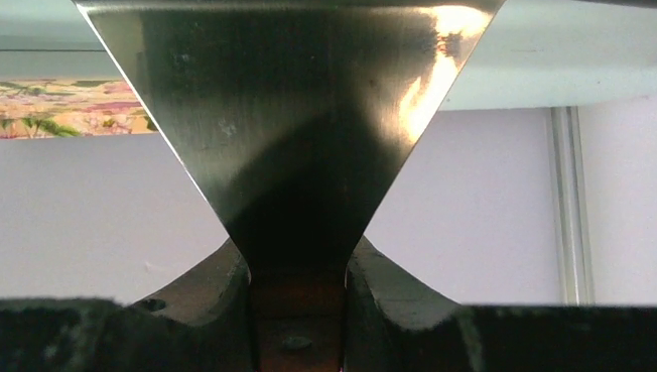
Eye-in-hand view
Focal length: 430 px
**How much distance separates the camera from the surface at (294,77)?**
0.066 meters

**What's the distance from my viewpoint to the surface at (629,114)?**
0.567 meters

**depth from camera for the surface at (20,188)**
0.460 meters

